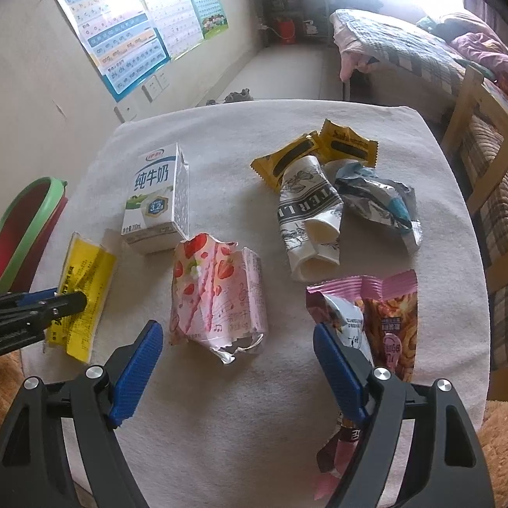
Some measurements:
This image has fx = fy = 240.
Sliding the silver-blue wrapper at [380, 199] over to the pink strawberry wrapper at [217, 297] would move it in the image in this vertical direction: down.
Moving the crushed paper cup over to the white milk carton at [156, 199] requires a horizontal shift in the frame to the left.
Looking at the image, the pink strawberry wrapper at [217, 297] is positioned relative to the white milk carton at [156, 199] in this vertical direction: down.
direction to move the white milk carton at [156, 199] to reach the silver-blue wrapper at [380, 199], left or right: right
In the image, the silver-blue wrapper at [380, 199] is, relative to the pink strawberry wrapper at [217, 297], on the right.
